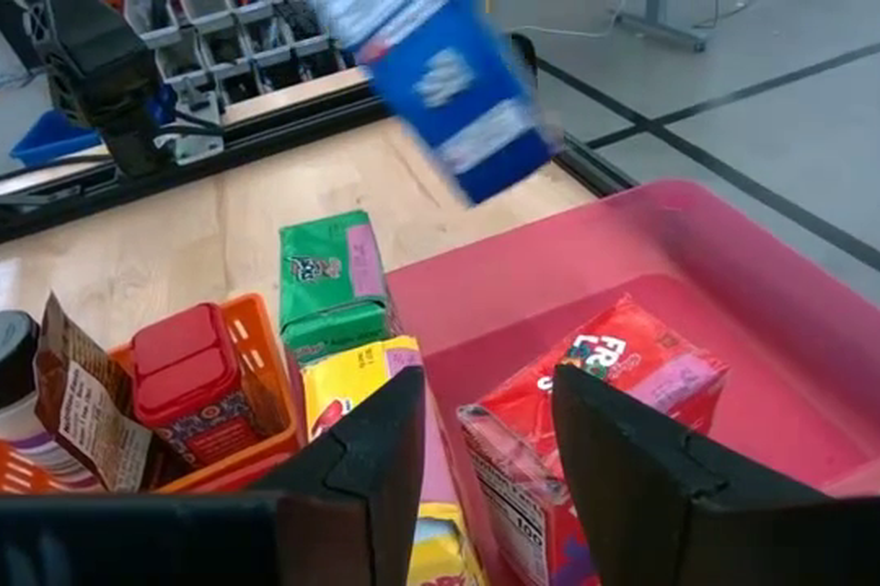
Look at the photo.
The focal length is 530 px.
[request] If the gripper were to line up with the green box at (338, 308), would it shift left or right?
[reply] Left.
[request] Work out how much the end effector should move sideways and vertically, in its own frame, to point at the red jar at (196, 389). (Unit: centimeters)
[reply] Left: 11.7 cm, down: 6.4 cm.
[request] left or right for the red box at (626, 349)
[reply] Right.
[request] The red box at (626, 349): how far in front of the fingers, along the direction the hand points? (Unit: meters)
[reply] 0.048 m.
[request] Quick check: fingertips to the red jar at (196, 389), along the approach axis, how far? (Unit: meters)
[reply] 0.106 m.
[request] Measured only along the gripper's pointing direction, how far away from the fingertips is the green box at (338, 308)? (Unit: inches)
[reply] 3.4 in.
